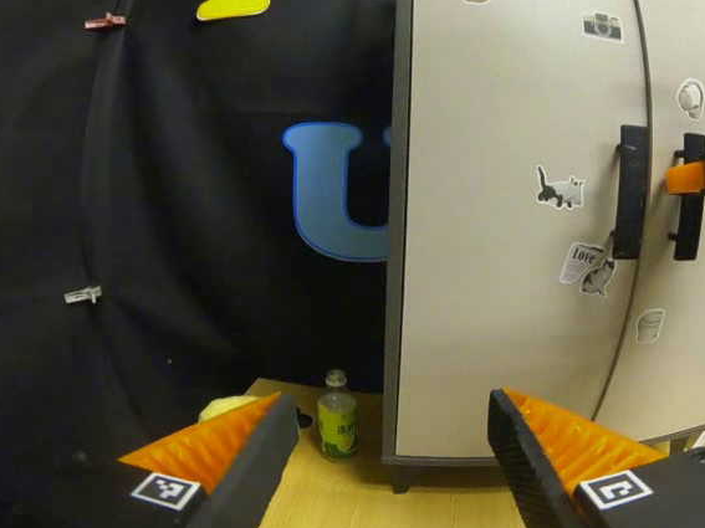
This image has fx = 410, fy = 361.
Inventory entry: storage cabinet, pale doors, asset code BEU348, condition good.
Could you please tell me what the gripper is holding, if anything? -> The gripper isn't holding anything; its jaws are open and empty.
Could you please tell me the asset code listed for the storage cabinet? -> The asset code listed for the storage cabinet is BEU348.
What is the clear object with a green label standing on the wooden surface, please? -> It is a small plastic bottle.
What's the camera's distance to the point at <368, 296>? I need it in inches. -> The point at <368, 296> lies at roughly 32.0 inches from the camera.
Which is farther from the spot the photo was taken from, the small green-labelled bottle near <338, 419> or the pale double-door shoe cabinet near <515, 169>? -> Between the small green-labelled bottle near <338, 419> and the pale double-door shoe cabinet near <515, 169>, the object deeper in the scene is the small green-labelled bottle.
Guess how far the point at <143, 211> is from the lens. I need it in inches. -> The distance between the camera and the point at <143, 211> comes out to 31.3 inches.
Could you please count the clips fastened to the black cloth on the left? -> There are two clips on the black cloth.
